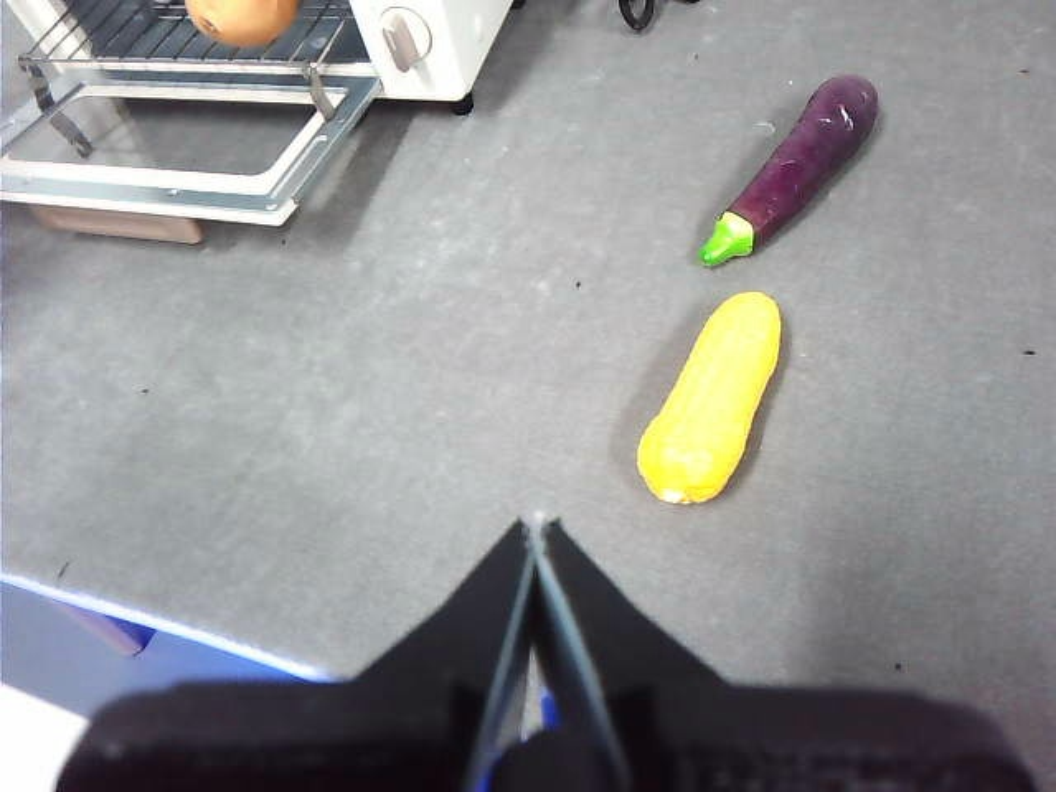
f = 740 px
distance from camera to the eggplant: 45.1 cm.
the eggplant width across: 3.5 cm.
